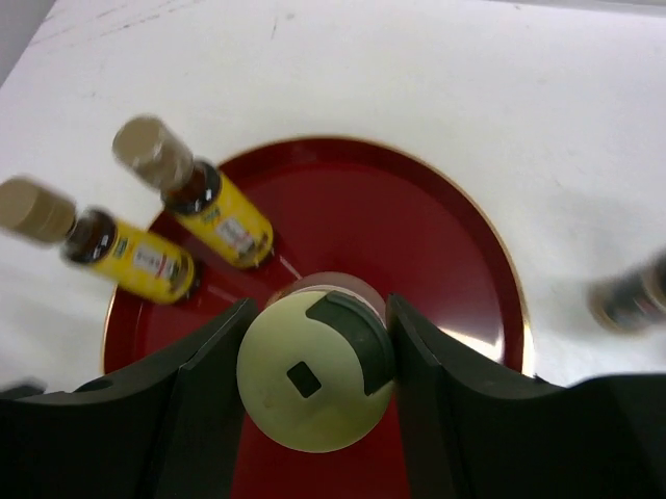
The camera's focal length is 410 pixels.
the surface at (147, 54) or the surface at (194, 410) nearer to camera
The surface at (194, 410)

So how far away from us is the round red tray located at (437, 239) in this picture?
30.8 cm

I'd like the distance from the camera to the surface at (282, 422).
10.6 cm

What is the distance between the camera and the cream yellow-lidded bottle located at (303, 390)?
10.5 cm

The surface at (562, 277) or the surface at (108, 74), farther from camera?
The surface at (108, 74)

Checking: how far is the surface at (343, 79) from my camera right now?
37.3 cm

